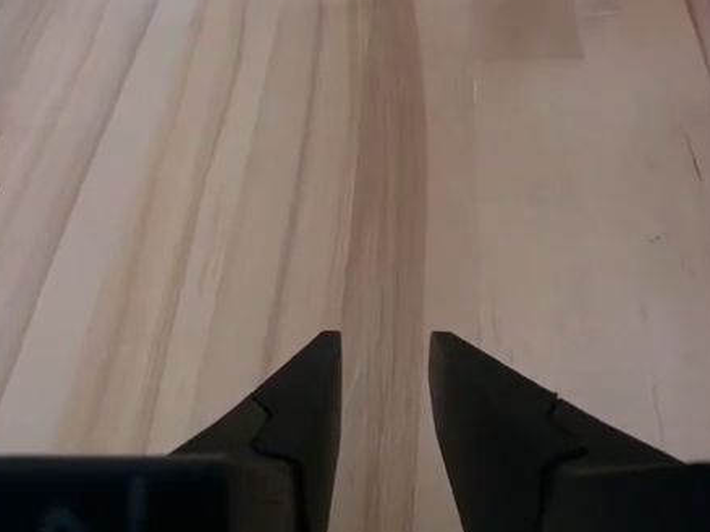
### Estimate the distance from the camera to the spot at <256, 287>.
About 187 millimeters

### Which is the more faraway one, the spot at <401, 293> or the spot at <490, 440>?
The spot at <401, 293>

### please estimate depth for the spot at <374, 531>
About 146 millimeters

### Say which is more distant from the camera: the spot at <16, 442> or the spot at <54, 39>.
The spot at <54, 39>

### How far is the spot at <513, 7> away from the spot at <374, 531>?
About 226 millimeters

### camera to the spot at <513, 7> distance pls
About 241 millimeters

### Could you work out the distance between the spot at <54, 39> and the spot at <16, 442>?
About 206 millimeters

